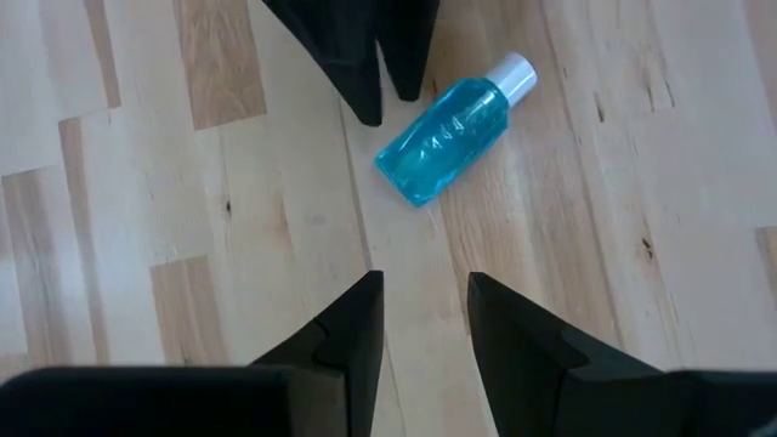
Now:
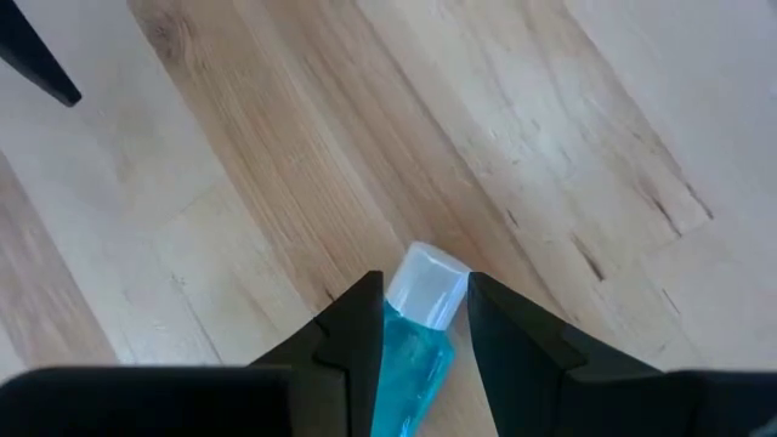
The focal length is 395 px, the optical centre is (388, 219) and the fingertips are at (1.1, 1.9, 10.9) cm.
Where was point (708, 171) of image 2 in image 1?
[680, 79]
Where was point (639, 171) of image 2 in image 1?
[644, 66]
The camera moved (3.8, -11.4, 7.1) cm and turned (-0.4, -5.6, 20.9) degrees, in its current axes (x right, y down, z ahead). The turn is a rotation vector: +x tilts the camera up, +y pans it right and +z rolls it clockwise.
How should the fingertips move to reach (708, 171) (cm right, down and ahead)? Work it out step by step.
Same point in image 1: (680, 79)
Lens distortion: small
Without the rotation = (680, 79) rotated by (0.4, 5.6, -20.9) degrees = (667, -44)
Disparity in y = -44 − 171 = -215 px
Pixels from centre = -44 − 219 = -263 px
Depth = (focal length × move down − pixels from centre × move ahead) ÷ disparity = (395 × (-11.4) − (-263) × 7.1) ÷ (-215) = (-4503 − (-1867.3)) ÷ (-215) = -2635.7 ÷ (-215) = 12.3 cm
Right of the camera = (x − centre x) × depth ÷ focal length = (708 − 388) × 12.3 ÷ 395 = 10.0 cm
Down from the camera = (y − centre y) × depth ÷ focal length = (171 − 219) × 12.3 ÷ 395 = -1.5 cm
From the fingertips = (right, down, depth) − fingertips = (10.0, -1.5, 12.3) − (1.1, 1.9, 10.9) = (8.9, -3.4, 1.4) cm
Between the fingers? no
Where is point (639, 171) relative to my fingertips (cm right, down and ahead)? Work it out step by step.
Same point in image 1: (644, 66)
Lens distortion: small
Without the rotation = (644, 66) rotated by (0.4, 5.6, -20.9) degrees = (624, -41)
Disparity in y = -41 − 171 = -212 px
Pixels from centre = -41 − 219 = -260 px
Depth = (focal length × move down − pixels from centre × move ahead) ÷ disparity = (395 × (-11.4) − (-260) × 7.1) ÷ (-212) = (-4503 − (-1846)) ÷ (-212) = -2657 ÷ (-212) = 12.5 cm
Right of the camera = (x − centre x) × depth ÷ focal length = (639 − 388) × 12.5 ÷ 395 = 7.9 cm
Down from the camera = (y − centre y) × depth ÷ focal length = (171 − 219) × 12.5 ÷ 395 = -1.5 cm
From the fingertips = (right, down, depth) − fingertips = (7.9, -1.5, 12.5) − (1.1, 1.9, 10.9) = (6.8, -3.4, 1.6) cm
Between the fingers? no
